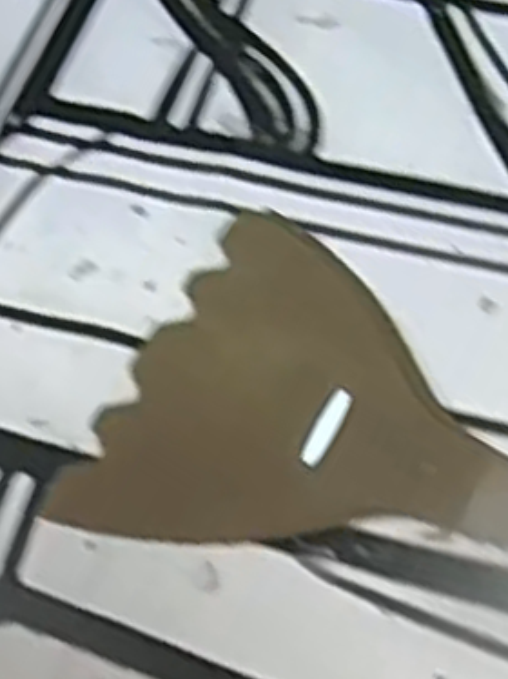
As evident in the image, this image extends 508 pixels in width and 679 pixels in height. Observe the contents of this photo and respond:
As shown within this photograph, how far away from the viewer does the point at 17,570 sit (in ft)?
1.335

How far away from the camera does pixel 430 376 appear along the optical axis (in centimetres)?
43.6

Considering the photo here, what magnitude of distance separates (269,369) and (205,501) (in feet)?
0.170

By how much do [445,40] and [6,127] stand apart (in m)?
0.195

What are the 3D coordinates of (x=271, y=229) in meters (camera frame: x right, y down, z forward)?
(0.007, -0.043, 0.473)

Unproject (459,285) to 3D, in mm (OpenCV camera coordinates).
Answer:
(77, -20, 456)

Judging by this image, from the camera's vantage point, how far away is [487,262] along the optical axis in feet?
1.516

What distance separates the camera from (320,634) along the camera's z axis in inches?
15.54

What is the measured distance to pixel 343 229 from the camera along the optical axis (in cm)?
47.2

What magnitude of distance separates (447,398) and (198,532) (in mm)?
98

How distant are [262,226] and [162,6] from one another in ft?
0.445

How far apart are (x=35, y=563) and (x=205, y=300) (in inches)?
4.48

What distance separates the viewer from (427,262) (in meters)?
0.463

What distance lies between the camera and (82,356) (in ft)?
1.461

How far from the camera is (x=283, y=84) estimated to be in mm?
510

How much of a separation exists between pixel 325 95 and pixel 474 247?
0.097m

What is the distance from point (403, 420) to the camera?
0.423 meters

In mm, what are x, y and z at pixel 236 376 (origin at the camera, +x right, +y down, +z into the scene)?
(-6, 13, 433)
